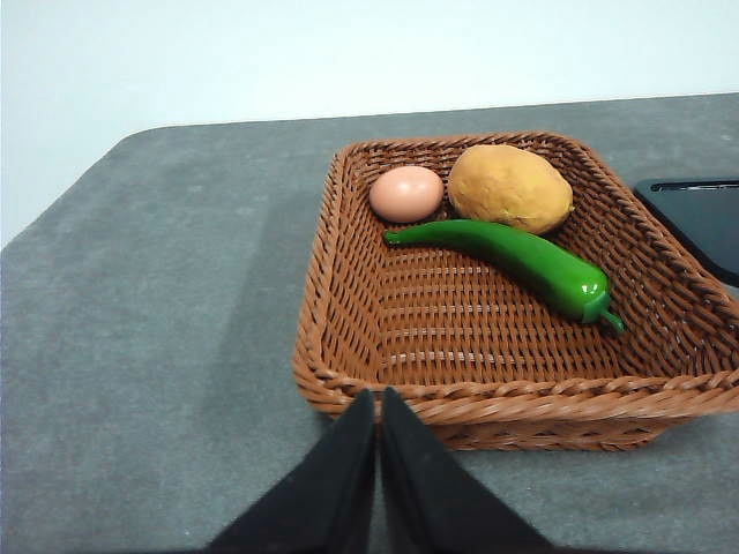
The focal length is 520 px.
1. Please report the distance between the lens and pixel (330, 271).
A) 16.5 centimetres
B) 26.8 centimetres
B)
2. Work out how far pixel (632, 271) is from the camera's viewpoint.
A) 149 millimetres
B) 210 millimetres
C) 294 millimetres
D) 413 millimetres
C)
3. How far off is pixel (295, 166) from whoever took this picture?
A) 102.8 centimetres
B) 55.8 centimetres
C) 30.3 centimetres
B)
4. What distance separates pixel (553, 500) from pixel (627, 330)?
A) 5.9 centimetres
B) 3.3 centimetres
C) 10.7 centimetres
C)
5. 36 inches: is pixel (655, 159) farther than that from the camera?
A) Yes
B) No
B)
